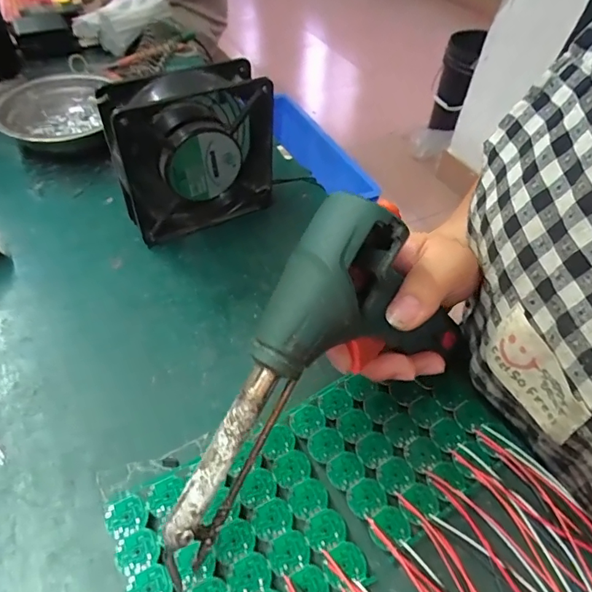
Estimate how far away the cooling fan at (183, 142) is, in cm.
36.4
